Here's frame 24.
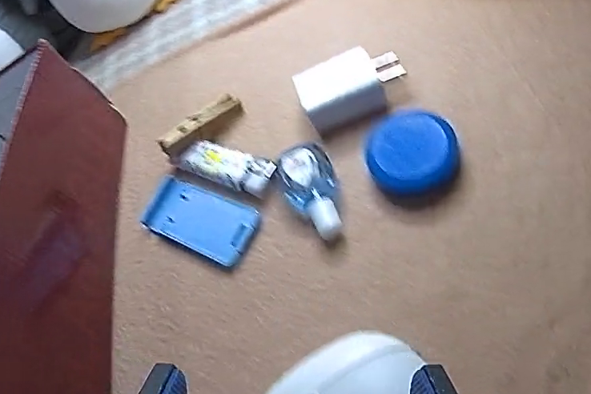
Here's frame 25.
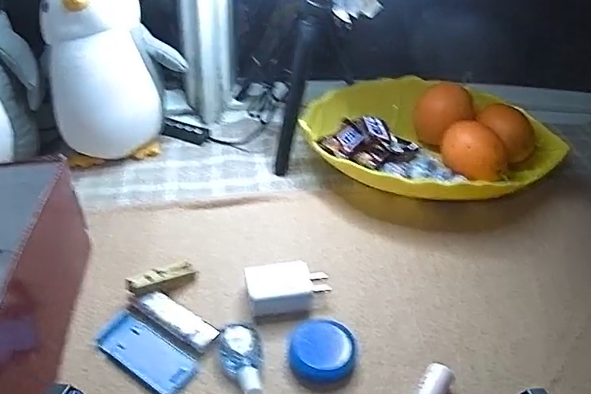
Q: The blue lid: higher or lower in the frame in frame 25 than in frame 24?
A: Lower.
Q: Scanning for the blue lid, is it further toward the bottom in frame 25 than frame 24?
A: Yes.
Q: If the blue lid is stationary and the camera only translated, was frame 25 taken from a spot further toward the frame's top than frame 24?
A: Yes.
